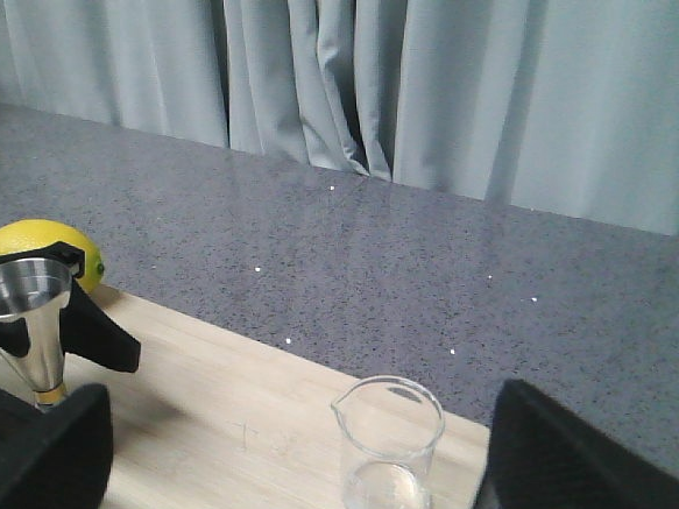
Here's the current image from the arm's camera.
If something struck the lemon on its right as seen in the photo, would the lemon move toward the middle or the edge of the frame? the edge
Would a gripper nudging the lemon straight to the image's closest side edge push it left or right? left
If you read the photo like a line of Hebrew text, does the steel jigger come before or after the middle? after
In a depth visualization where nearer surfaces are drawn brighter, which would appear darker, the lemon or the steel jigger? the lemon
If a function returns true when its first argument is nearer the camera, does `check(the lemon, the steel jigger)` return true? no
